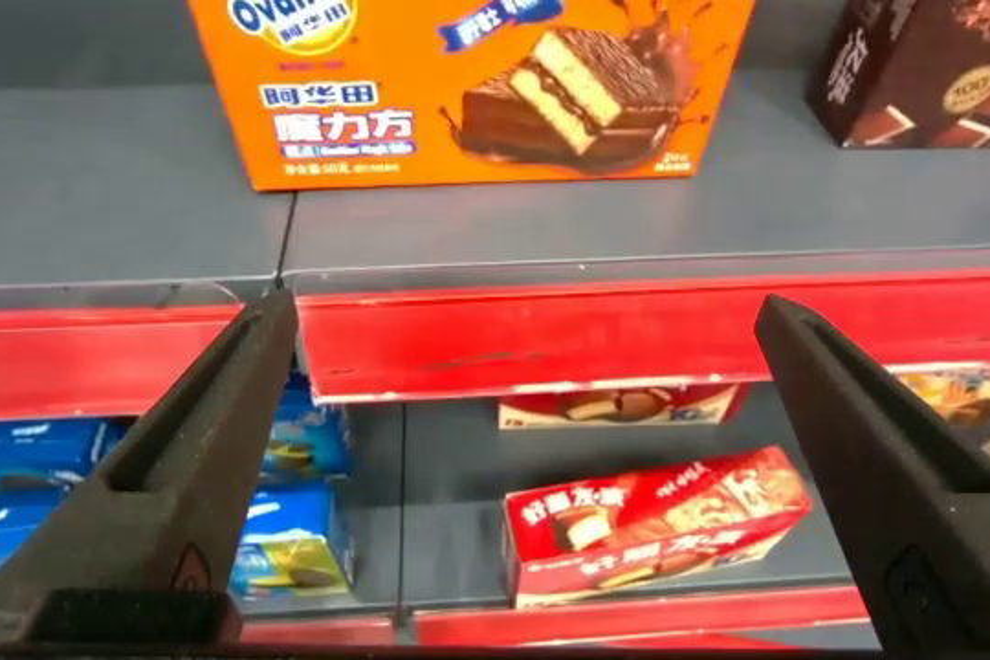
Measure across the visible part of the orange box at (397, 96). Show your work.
True span ≈ 18.1 cm
Edge pixels: (220, 96), (721, 96)
Apparent span = 721 - 220 = 501 px
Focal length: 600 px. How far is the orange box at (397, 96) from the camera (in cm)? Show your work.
Depth = focal length · true span / apparent span = 600 · 18.1 / 501 = 21.7 cm
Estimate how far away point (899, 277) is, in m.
0.224
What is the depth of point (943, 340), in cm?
23.6
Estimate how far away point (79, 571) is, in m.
0.064
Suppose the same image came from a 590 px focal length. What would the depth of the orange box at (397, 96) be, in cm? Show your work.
Depth = focal length · true span / apparent span = 590 · 18.1 / 501 = 21.3 cm
